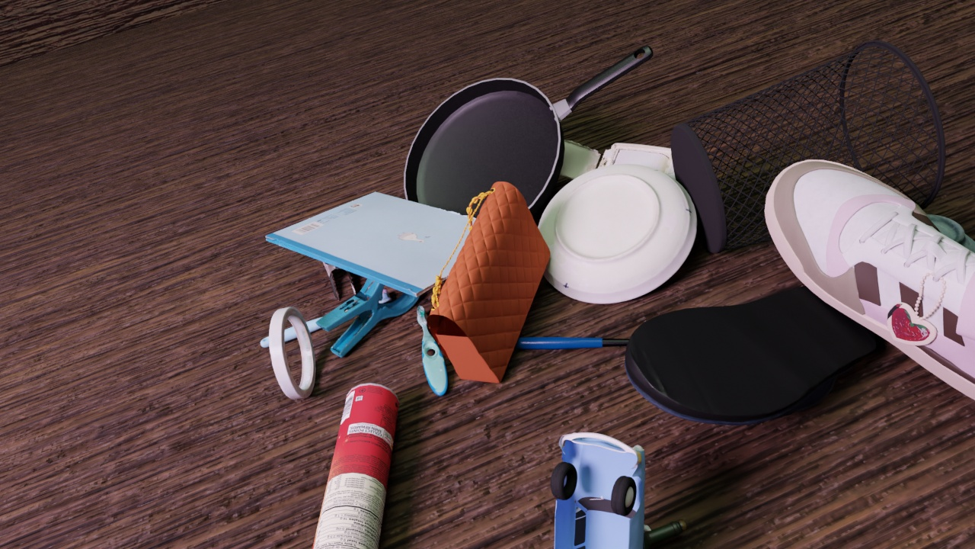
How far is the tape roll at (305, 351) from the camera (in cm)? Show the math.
Edges: (283, 307), (301, 398)
Actual size across the line of sight ≈ 9.4 cm
Apparent size = √((301 - 283)² + (398 - 307)²) = 93 px
Focal length ≈ 700 px
Distance from the camera = focal length × actual size / apparent size = 700 × 9.4 / 93 = 70.8 cm
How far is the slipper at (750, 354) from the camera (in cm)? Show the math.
Edges: (632, 384), (875, 335)
Actual size across the line of sight ≈ 20.8 cm
Apparent size = √((875 - 632)² + (384 - 335)²) = 248 px
Distance from the camera = focal length × actual size / apparent size = 700 × 20.8 / 248 = 58.7 cm
